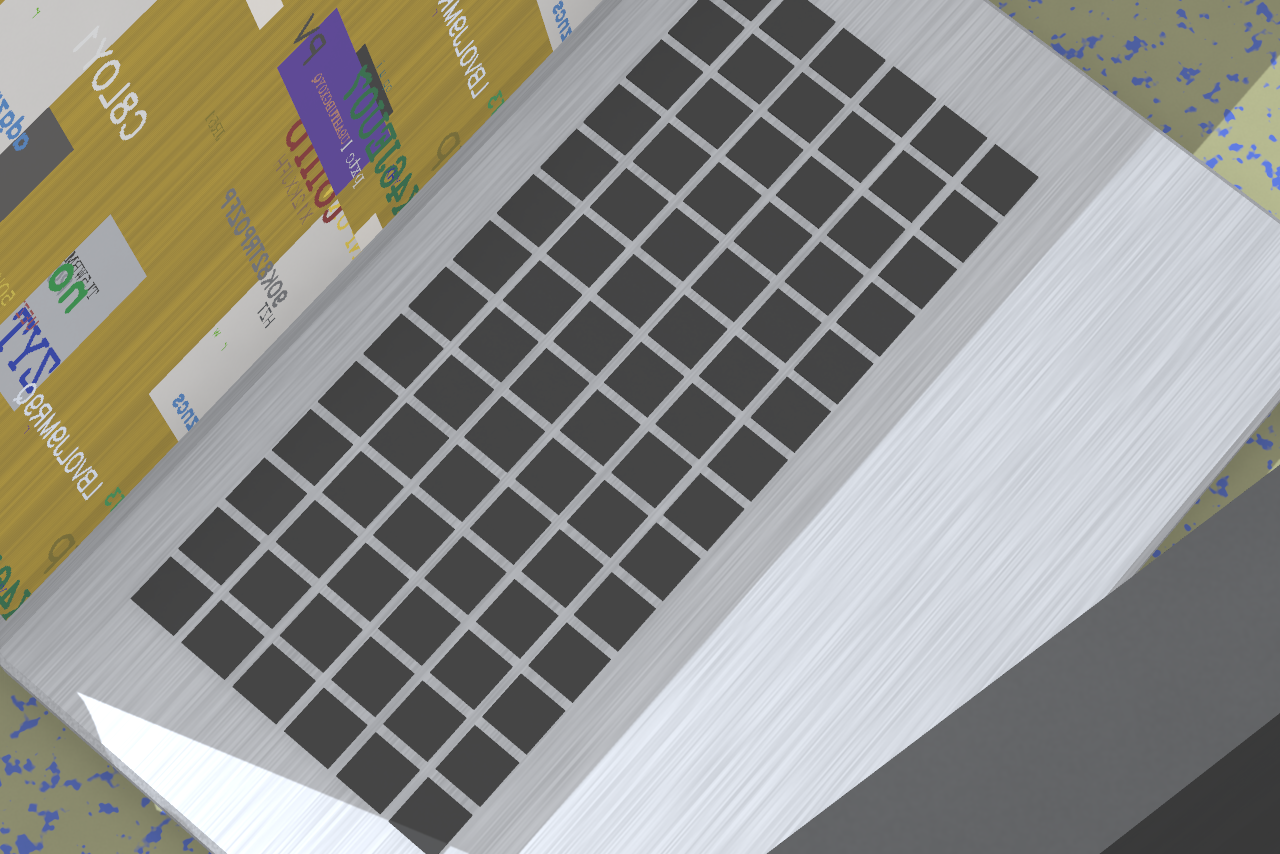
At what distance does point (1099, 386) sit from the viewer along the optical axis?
34.80 inches

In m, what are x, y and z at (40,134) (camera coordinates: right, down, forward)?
(-0.143, -0.070, 0.744)

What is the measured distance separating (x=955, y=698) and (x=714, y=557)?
7.7 centimetres

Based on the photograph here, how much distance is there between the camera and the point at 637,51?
36.05 inches

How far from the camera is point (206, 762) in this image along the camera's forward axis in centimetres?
84.4

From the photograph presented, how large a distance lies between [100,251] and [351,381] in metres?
0.111

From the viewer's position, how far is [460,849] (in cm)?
83.7

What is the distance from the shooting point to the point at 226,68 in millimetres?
787

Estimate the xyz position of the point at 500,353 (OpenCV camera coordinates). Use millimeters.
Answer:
(-39, -21, 883)

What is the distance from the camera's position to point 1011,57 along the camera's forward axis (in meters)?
0.917

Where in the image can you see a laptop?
[580, 399]

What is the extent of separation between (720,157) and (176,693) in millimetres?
219

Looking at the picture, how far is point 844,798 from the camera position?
31.2 cm

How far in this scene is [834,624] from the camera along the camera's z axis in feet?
2.820

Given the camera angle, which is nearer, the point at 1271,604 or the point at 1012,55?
the point at 1271,604

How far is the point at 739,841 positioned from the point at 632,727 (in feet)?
0.139

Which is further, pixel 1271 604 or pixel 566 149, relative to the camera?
pixel 566 149

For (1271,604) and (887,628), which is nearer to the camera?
(1271,604)
